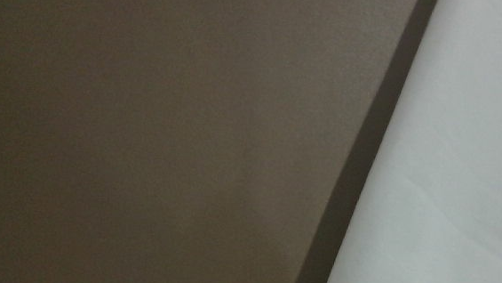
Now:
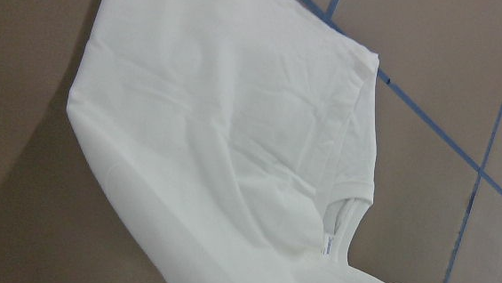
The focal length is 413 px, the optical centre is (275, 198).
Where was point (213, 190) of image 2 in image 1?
out of view
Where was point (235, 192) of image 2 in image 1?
out of view
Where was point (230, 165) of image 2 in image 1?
out of view
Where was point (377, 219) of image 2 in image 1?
out of view
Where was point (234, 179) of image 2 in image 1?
out of view
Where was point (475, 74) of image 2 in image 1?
out of view
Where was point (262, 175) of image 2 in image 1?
out of view
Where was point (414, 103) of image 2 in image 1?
out of view
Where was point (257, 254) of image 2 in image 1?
out of view
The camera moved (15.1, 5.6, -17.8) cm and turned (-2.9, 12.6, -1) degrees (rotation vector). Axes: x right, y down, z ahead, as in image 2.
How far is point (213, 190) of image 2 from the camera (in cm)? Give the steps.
Match in image 1: out of view, so can't triangulate
Estimated depth ≈ 38.6 cm
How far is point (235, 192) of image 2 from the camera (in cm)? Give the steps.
Match in image 1: out of view, so can't triangulate
Estimated depth ≈ 39.8 cm
